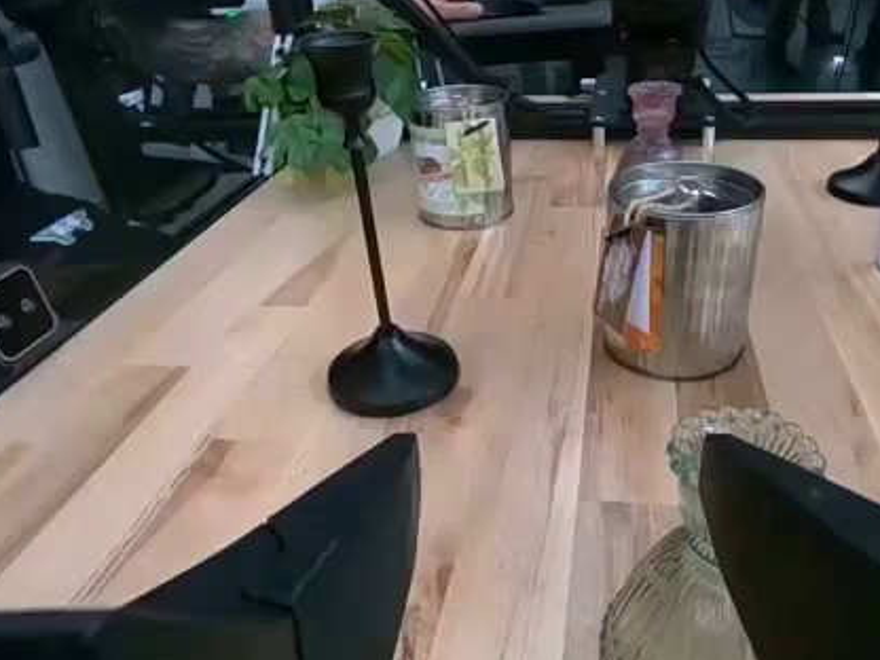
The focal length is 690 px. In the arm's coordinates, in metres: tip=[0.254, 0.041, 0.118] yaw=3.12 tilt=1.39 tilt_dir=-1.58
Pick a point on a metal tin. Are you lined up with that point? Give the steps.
Metal tin: pixel (713, 231)
Going straight down, the gripper lands: below the picture
Gap right in the picture ≈ 0.079 m
Gap up in the picture ≈ 0.211 m
Picture right, in the arm's axes = (cos(yaw), sin(yaw)) = (cos(3.12), sin(3.12)) = (-1.000, 0.022)
Picture up, in the arm's axes = (-sin(yaw), cos(yaw)) = (-0.022, -1.000)
Move = gap right * picture right + gap up * picture up = 0.079 * (-1.000, 0.022) + 0.211 * (-0.022, -1.000) = (-0.084, -0.209) m
Target = tip + move = (0.254, 0.041) + (-0.084, -0.209) = (0.170, -0.168) m
Length of the move = sqrt((-0.084)^2 + (-0.209)^2) = 0.225 m
Lined up (within 0.02 m)? 0.225 >= 0.02, so no
